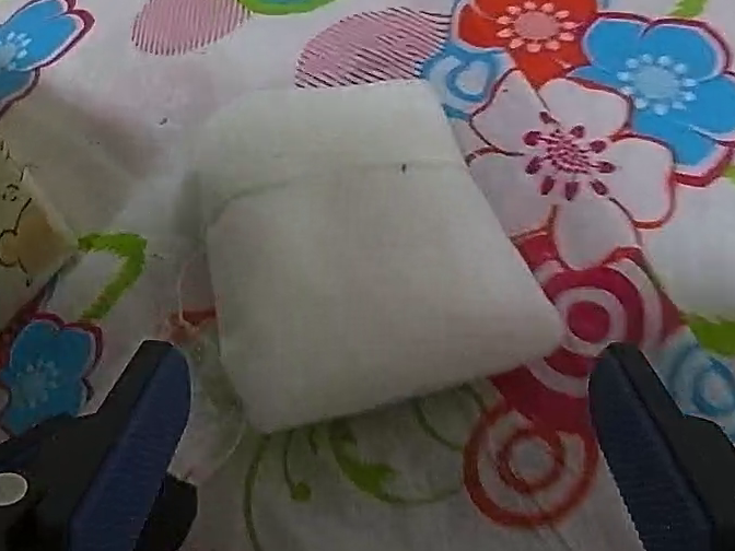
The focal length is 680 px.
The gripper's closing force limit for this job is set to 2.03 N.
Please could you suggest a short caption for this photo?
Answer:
White folded item on floral fabric
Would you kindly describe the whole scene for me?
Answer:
A folded or padded white item lies on a white fabric printed with colourful flowers, circles and green swirls. Two dark gripper fingers reach in from the lower left and lower right. Part of a pale object with dark line markings is visible at the left edge.
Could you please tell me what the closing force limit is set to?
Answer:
2.03 N
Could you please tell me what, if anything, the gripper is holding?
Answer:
Nothing; the jaws are open.
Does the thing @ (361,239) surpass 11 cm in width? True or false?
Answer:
False
